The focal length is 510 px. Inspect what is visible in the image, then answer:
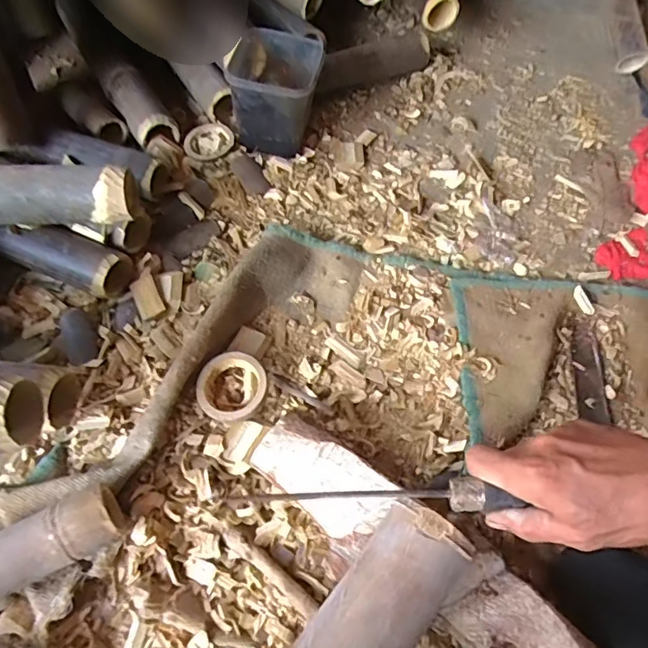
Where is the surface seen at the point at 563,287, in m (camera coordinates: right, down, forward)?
(0.298, -0.046, 0.633)

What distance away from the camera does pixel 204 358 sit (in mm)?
544

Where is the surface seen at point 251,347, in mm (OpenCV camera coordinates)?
(-82, 27, 581)

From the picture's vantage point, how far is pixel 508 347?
0.589m

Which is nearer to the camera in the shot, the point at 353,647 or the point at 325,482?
the point at 353,647

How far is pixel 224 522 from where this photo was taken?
0.483m

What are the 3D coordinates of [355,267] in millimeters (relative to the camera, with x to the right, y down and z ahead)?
(39, -71, 642)

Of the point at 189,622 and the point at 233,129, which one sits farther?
the point at 233,129

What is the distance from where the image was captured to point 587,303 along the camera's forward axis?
2.039 ft

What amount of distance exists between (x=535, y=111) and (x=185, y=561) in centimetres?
80.3

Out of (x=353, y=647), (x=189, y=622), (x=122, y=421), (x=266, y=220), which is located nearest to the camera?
(x=353, y=647)

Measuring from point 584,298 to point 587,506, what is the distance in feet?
1.173

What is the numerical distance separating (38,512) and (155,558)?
113mm

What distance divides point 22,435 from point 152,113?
0.480 meters

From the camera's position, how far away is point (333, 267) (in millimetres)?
640

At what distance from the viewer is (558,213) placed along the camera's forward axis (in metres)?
0.705

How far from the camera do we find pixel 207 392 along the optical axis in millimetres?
543

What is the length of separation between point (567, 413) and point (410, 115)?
1.655ft

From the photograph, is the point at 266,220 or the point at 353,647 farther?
the point at 266,220

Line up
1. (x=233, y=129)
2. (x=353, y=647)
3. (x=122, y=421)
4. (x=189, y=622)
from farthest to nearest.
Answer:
(x=233, y=129)
(x=122, y=421)
(x=189, y=622)
(x=353, y=647)

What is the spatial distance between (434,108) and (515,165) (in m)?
0.162

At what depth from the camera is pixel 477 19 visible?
36.16 inches

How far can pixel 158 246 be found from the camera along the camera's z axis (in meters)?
0.640
